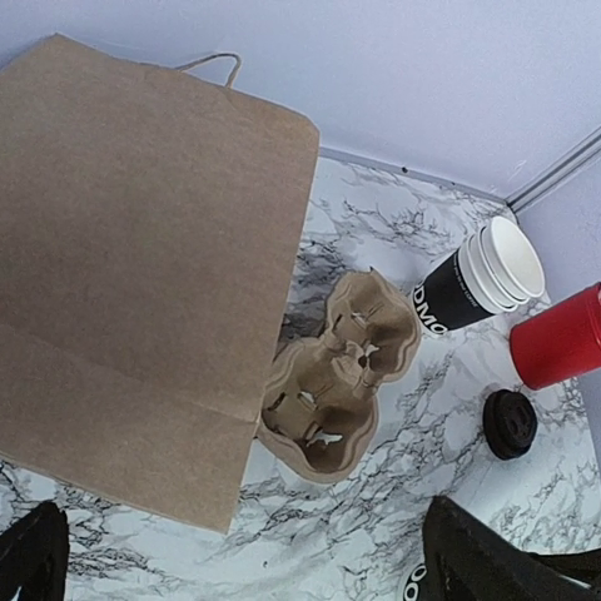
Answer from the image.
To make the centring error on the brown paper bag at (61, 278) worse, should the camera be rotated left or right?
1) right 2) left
1
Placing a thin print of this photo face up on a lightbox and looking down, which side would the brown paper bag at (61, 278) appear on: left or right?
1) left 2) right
1
